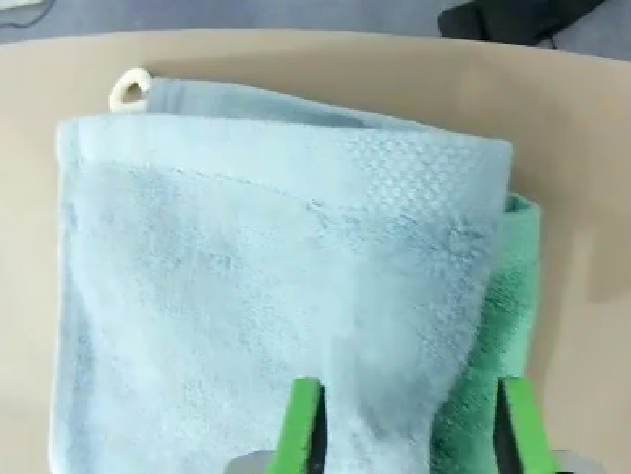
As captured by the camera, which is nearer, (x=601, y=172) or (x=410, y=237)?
(x=410, y=237)

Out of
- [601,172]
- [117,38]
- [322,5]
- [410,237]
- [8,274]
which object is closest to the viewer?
[410,237]

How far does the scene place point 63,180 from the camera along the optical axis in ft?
0.711

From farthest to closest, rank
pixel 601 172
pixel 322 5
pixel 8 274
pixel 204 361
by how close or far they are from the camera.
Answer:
1. pixel 322 5
2. pixel 8 274
3. pixel 204 361
4. pixel 601 172

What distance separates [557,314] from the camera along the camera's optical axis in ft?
0.617

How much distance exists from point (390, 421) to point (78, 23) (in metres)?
1.561

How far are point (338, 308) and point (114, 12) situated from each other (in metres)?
1.432

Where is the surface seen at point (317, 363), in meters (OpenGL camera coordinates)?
(0.000, -0.038, -0.173)

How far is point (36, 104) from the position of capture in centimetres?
28.2

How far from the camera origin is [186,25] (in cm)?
126.3

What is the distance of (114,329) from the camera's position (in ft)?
0.698

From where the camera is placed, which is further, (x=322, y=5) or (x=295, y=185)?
(x=322, y=5)

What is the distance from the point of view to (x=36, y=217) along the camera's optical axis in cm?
30.0

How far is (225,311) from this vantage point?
188mm

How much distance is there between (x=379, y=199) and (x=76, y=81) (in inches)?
7.34

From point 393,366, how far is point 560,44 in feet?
3.101

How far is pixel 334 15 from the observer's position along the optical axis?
3.621 ft

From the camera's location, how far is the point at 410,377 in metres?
0.156

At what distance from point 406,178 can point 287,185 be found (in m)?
0.038

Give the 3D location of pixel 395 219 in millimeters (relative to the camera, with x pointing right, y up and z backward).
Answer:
(21, 5, -152)

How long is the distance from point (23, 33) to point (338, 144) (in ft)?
5.745

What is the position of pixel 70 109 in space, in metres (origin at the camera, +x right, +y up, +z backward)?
(-0.123, 0.063, -0.270)

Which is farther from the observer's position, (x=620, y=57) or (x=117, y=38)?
(x=620, y=57)
